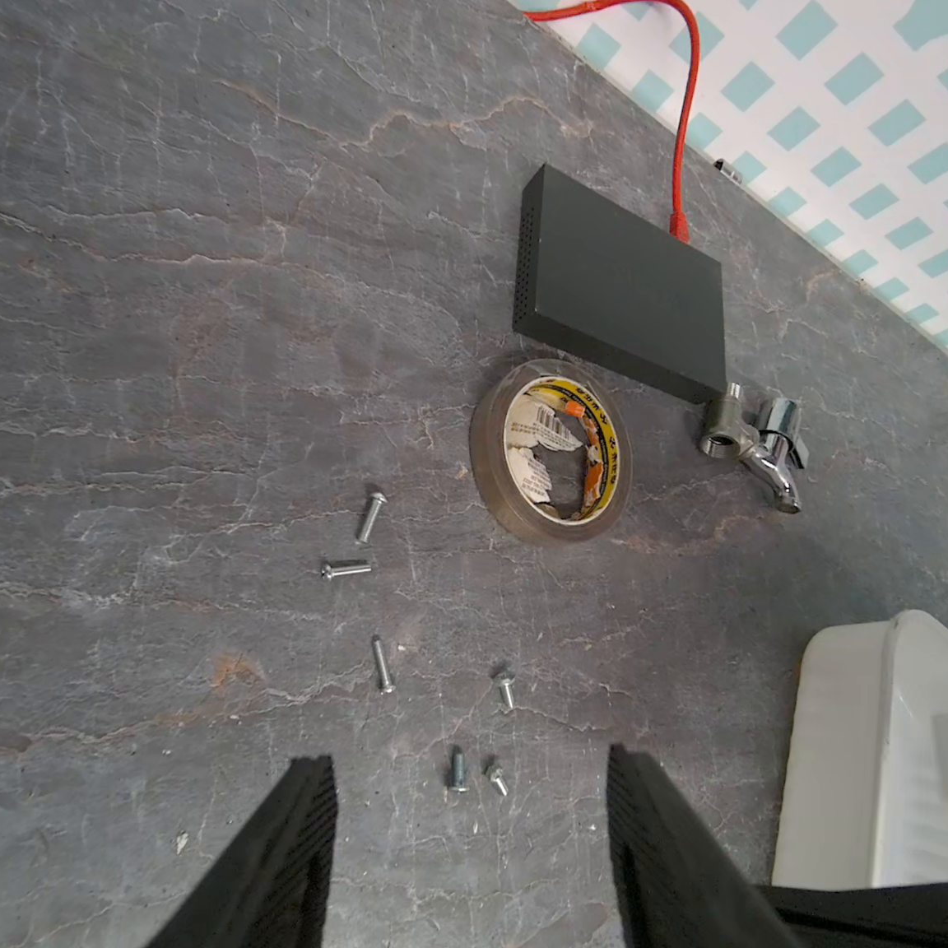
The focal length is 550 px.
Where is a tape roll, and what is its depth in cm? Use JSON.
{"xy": [546, 382], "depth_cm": 31.5}
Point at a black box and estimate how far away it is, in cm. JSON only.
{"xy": [617, 290], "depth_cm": 34.8}
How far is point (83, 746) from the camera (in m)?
0.200
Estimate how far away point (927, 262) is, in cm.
57.6
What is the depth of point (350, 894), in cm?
22.9
